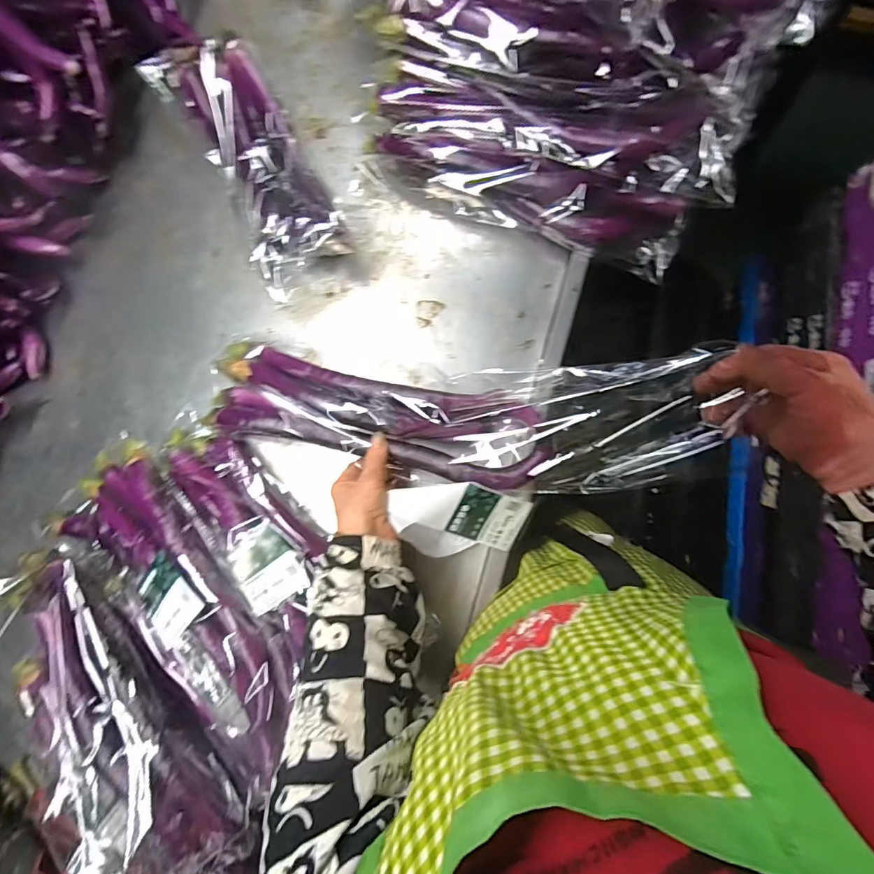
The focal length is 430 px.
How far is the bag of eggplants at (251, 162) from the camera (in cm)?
53.4
